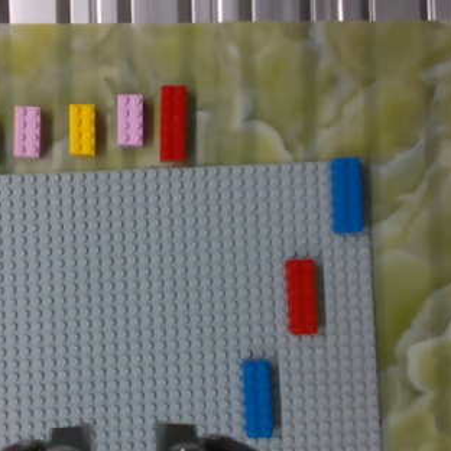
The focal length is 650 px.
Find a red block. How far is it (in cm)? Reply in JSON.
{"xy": [301, 268], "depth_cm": 41.0}
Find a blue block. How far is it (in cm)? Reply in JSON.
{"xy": [346, 166], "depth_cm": 41.4}
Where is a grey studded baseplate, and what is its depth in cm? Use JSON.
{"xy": [12, 305], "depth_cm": 41.6}
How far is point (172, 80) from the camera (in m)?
0.425
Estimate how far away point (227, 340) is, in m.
0.418
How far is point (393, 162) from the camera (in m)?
0.427
